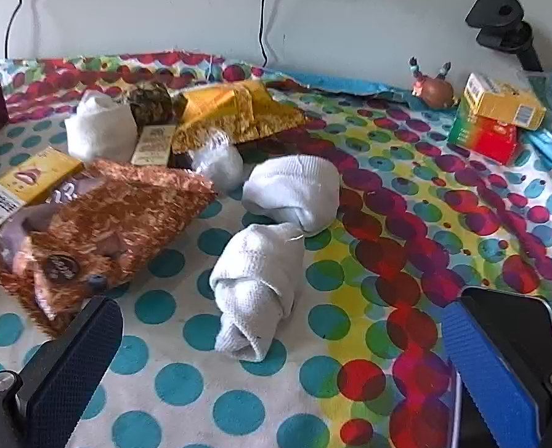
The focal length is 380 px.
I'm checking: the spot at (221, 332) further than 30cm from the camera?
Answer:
Nope.
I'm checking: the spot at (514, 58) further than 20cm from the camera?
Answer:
Yep.
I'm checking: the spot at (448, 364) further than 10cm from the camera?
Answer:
Yep.
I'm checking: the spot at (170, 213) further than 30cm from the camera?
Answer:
Nope.
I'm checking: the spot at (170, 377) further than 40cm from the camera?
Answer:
Nope.
